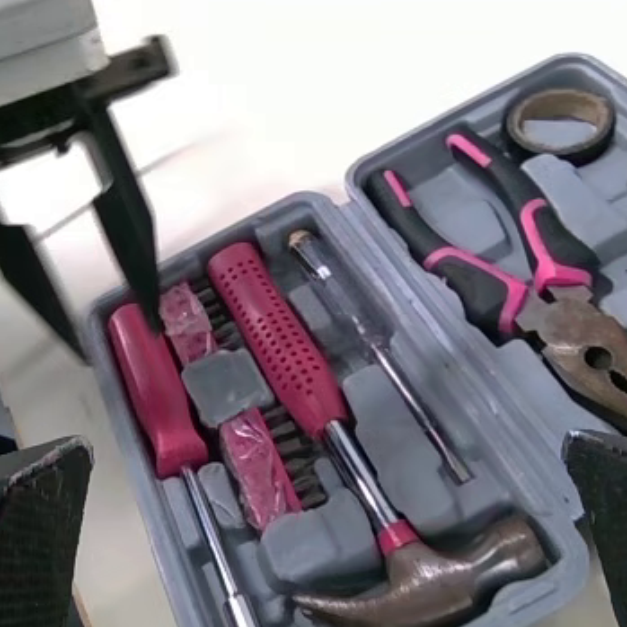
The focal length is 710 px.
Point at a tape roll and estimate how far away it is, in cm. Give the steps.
Location: (520, 130)
Edge pixels: (506, 111), (613, 133)
Span in the image = √((613 - 506)² + (133 - 111)²) = 109 px
Actual span ≈ 4.4 cm
Depth = focal length × actual span / span in the image = 710 × 4.4 / 109 = 28.7 cm
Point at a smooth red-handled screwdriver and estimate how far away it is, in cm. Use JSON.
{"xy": [148, 401], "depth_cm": 27.0}
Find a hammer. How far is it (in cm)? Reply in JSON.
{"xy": [428, 572], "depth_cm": 21.0}
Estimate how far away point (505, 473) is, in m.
0.218
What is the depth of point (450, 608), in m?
0.204
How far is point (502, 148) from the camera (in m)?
0.304
